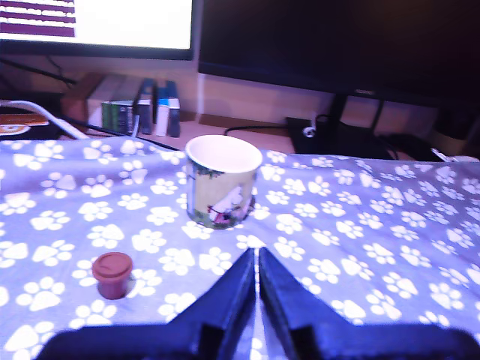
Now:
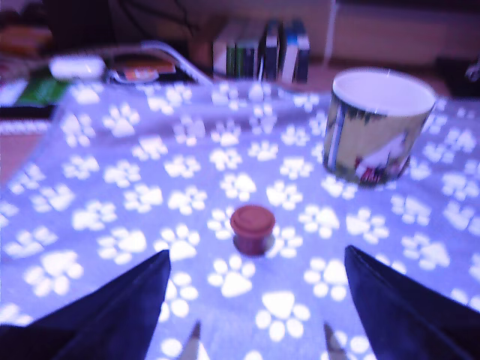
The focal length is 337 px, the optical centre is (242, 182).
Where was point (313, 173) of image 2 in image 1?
[177, 218]
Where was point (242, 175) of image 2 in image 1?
[111, 224]
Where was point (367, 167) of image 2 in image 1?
[218, 212]
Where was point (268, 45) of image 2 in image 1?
[141, 102]
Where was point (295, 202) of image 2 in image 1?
[159, 245]
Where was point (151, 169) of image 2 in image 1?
[16, 223]
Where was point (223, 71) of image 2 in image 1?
[99, 124]
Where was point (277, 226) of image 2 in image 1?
[139, 268]
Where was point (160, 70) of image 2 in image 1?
[32, 122]
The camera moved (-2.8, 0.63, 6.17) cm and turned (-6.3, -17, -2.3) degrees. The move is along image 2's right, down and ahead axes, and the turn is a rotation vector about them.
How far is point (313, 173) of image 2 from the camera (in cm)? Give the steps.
In image 1: (177, 218)
Lens distortion: small
With the camera's turn undone = (177, 218) rotated by (6.3, 17, 2.3) degrees = (277, 180)
Shift in x = 277 - 313 = -36 px
Pixels from centre = 277 - 242 = 35 px
Depth = (focal length × move right - pixels from centre × move ahead) / shift = (337 × (-2.8) - 35 × 6.17) / (-36) = (-943.6 - 215.95) / (-36) = -1159.55 / (-36) = 32.2 cm
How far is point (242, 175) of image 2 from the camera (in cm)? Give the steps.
In image 1: (111, 224)
Lens distortion: small
With the camera's turn undone = (111, 224) rotated by (6.3, 17, 2.3) degrees = (217, 182)
Shift in x = 217 - 242 = -25 px
Pixels from centre = 217 - 242 = -25 px
Depth = (focal length × move right - pixels from centre × move ahead) / shift = (337 × (-2.8) - (-25) × 6.17) / (-25) = (-943.6 - (-154.25)) / (-25) = -789.35 / (-25) = 31.6 cm
